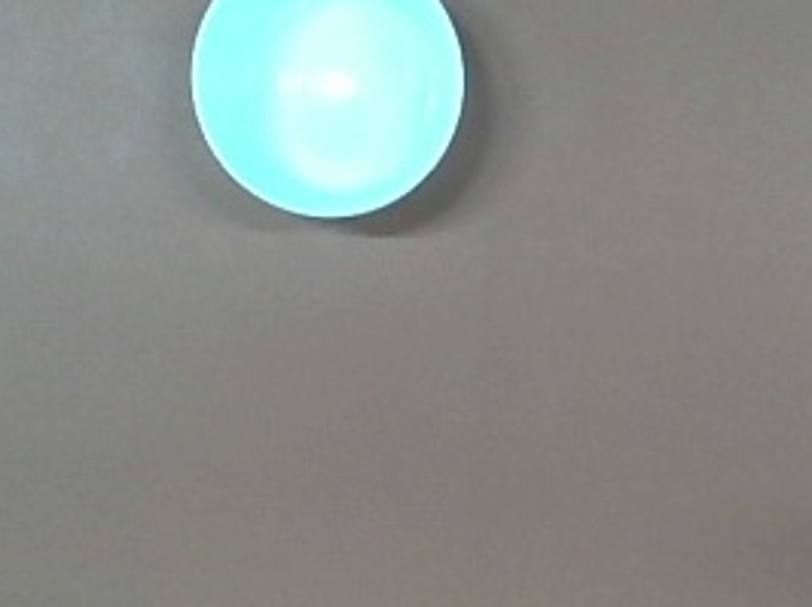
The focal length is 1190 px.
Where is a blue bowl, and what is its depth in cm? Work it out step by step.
Pixel: (328, 80)
Opposite edges: (193, 79), (462, 79)
Apparent size = 462 - 193 = 269 px
Actual size ~ 12.0 cm
Distance = focal length * actual size / apparent size = 1190 * 12.0 / 269 = 53.1 cm
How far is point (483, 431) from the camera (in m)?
0.584
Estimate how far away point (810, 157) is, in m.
0.565
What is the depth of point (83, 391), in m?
0.582
